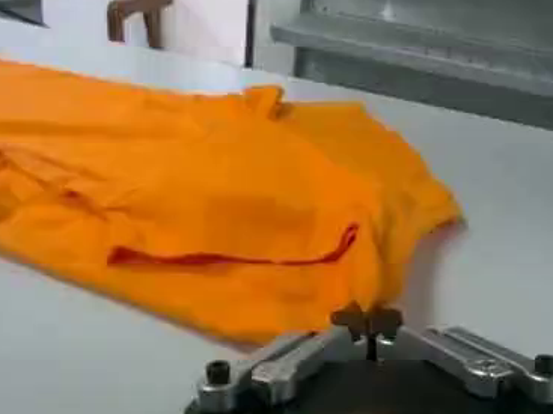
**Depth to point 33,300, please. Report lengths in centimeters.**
26.6 cm from the camera.

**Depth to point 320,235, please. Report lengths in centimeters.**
31.4 cm from the camera.

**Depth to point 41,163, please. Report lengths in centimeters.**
37.9 cm from the camera.

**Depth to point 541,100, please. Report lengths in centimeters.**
146.5 cm from the camera.

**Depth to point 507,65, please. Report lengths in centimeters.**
125.1 cm from the camera.

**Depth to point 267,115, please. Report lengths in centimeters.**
48.0 cm from the camera.

